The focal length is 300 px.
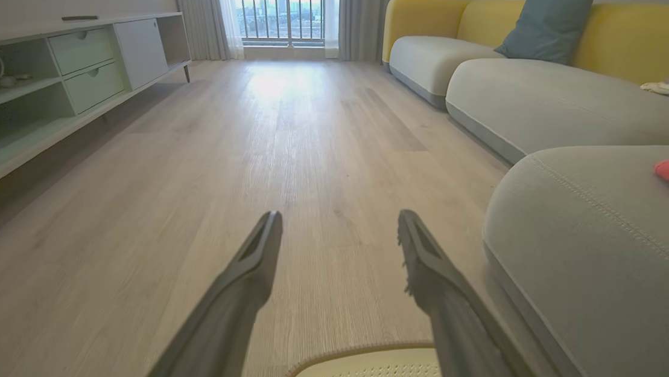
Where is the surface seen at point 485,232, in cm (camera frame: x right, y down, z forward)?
(35.3, 10.5, 68.0)

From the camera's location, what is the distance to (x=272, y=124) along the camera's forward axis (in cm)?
161.3

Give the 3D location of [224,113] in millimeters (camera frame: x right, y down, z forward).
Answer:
(-647, -440, 1755)

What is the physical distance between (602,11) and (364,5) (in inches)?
96.11

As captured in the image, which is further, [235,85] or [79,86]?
[235,85]

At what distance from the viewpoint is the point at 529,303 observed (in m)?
0.53

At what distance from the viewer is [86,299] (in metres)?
0.69

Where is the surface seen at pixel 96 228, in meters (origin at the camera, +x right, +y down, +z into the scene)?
(-0.707, 0.119, 0.892)

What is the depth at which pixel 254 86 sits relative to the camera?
90.94 inches

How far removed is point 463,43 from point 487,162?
1.22m

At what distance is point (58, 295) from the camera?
69.3cm

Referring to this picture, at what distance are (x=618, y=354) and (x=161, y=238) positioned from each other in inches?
39.45

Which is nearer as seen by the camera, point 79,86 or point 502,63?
point 79,86

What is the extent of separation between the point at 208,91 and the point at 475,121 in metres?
1.80

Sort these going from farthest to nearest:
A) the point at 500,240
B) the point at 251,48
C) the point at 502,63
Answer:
the point at 251,48 > the point at 502,63 > the point at 500,240

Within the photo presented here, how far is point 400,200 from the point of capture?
101.5 centimetres

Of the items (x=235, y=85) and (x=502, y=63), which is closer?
(x=502, y=63)

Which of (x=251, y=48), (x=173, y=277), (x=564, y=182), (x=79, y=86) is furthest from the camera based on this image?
(x=251, y=48)

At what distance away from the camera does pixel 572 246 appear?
0.44 m

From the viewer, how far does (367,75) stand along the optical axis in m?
2.75

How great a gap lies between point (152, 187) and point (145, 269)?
0.41 m

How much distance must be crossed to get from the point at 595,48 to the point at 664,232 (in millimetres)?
1455

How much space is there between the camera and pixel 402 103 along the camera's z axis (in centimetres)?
198.9
